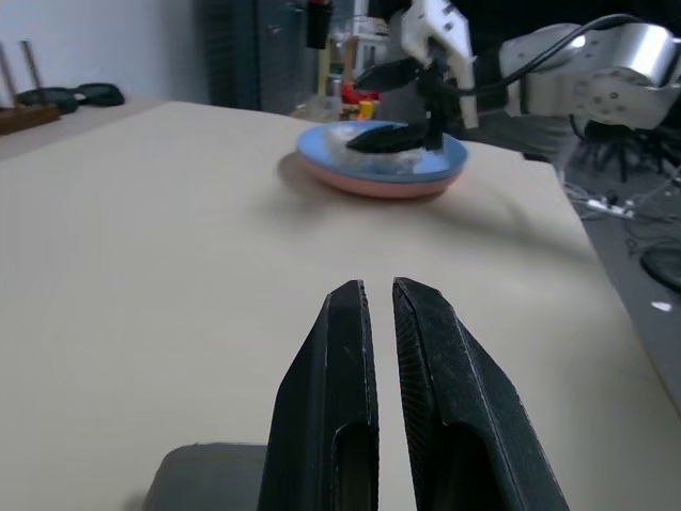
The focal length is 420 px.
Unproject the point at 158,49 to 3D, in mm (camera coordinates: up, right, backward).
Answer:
(466, -410, -942)

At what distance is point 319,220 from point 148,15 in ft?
2.649

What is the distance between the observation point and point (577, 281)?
332 mm

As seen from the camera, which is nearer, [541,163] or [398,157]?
[398,157]

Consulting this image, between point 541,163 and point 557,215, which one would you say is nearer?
point 557,215

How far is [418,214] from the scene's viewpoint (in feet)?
1.318

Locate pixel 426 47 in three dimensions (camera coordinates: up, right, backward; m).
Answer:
(0.173, 0.071, -0.346)

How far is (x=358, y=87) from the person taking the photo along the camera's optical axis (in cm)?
40.2

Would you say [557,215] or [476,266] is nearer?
[476,266]

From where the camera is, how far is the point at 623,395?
238 millimetres

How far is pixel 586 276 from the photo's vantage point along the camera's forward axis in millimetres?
338

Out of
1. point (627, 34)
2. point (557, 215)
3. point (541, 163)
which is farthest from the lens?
point (541, 163)

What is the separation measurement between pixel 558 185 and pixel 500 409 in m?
0.515

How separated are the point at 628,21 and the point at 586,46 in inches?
1.28

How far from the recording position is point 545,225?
406 millimetres

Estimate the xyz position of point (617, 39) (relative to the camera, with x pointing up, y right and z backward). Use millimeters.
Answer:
(171, 218, -326)

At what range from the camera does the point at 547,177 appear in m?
0.523

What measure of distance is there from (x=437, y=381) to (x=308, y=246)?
0.927 ft

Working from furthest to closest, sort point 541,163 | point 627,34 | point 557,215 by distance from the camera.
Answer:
point 541,163
point 557,215
point 627,34

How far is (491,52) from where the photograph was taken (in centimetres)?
36.5

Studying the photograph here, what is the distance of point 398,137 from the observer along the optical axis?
43.3 cm

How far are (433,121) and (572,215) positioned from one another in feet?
0.574

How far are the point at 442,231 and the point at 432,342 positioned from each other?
0.319 metres
